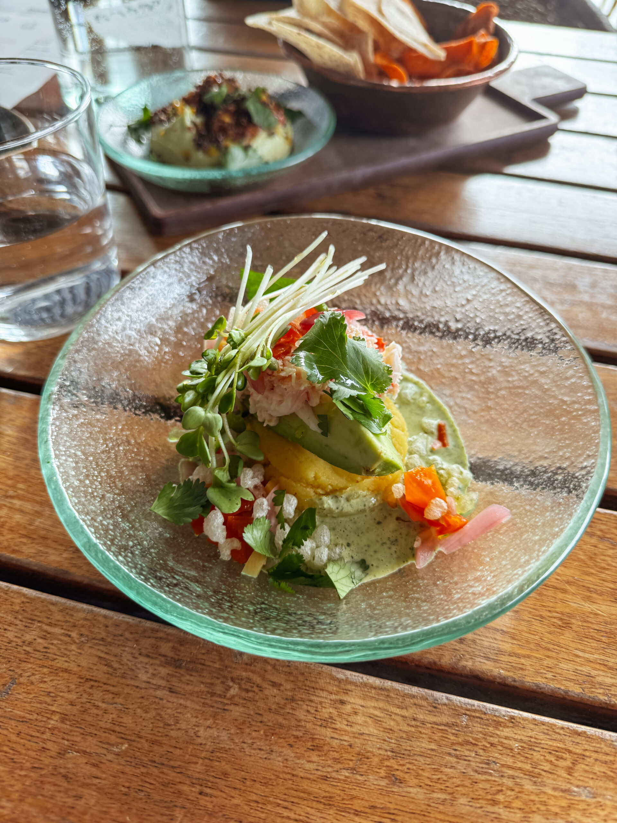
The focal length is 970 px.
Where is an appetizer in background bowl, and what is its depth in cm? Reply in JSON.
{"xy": [214, 128], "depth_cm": 58.3}
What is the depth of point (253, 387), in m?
0.42
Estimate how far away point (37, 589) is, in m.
0.41
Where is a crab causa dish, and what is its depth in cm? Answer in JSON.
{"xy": [317, 439], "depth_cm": 41.3}
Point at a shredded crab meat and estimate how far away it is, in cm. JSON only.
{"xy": [300, 389], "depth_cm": 40.8}
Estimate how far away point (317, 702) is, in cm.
38.0
